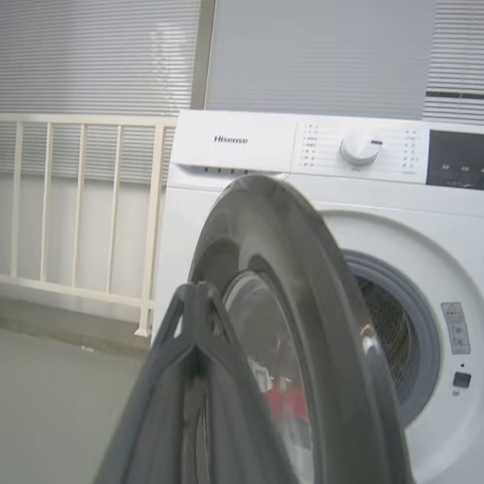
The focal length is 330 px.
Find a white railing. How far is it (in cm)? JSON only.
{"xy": [160, 123], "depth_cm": 123.5}
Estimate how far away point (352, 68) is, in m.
1.129
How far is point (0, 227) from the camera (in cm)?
145.9
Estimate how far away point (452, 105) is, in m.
1.078
